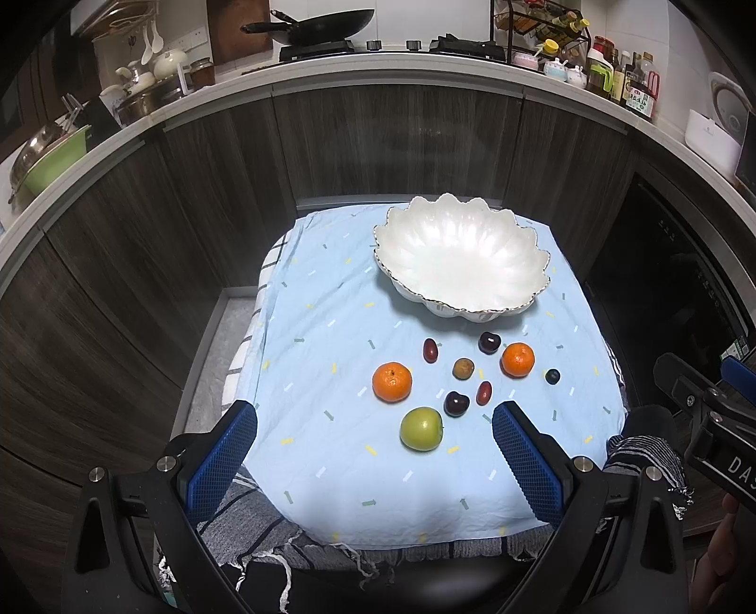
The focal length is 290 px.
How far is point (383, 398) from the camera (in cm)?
33.4
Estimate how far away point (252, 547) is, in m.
0.21
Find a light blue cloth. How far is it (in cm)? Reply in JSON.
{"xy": [331, 340], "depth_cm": 40.2}
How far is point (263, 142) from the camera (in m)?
0.59
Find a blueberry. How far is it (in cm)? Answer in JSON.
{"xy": [552, 377], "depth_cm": 33.9}
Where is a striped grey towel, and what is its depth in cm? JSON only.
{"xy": [265, 534], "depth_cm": 22.3}
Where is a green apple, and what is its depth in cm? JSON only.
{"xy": [422, 429], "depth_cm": 28.5}
